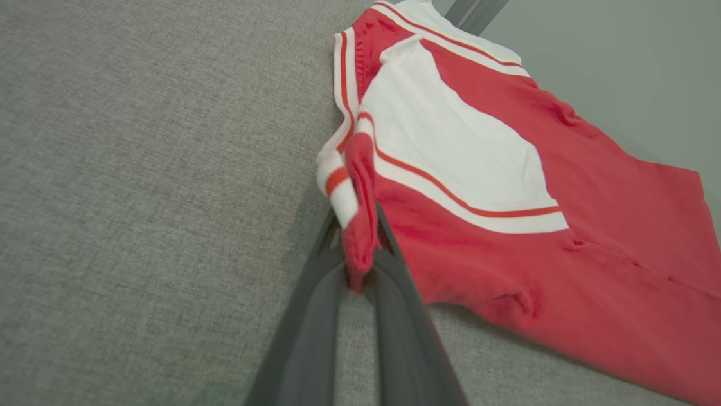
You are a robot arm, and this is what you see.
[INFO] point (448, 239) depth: 157 mm
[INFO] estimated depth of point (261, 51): 170 mm
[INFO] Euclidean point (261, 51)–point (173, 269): 126 mm
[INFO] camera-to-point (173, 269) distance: 109 mm
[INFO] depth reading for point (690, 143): 739 mm
